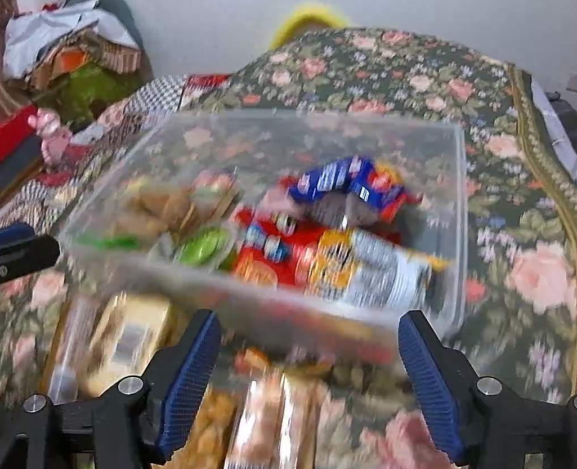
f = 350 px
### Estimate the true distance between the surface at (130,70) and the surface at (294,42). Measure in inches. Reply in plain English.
The 3D distance between the surface at (130,70) and the surface at (294,42) comes to 46.7 inches.

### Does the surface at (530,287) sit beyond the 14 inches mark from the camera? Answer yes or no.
no

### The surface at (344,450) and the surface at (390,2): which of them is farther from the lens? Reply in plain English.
Of the pair the surface at (344,450) and the surface at (390,2), the one farther out is the surface at (390,2).

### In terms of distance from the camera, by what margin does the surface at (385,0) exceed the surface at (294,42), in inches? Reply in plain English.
Subtracting the depth of the surface at (294,42) from that of the surface at (385,0) gives 20.4 inches.

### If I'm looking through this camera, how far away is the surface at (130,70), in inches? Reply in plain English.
In this image, the depth of the surface at (130,70) is roughly 57.1 inches.

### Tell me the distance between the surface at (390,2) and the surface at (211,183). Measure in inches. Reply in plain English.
Straight-line distance, the surface at (390,2) to the surface at (211,183): 53.9 inches.

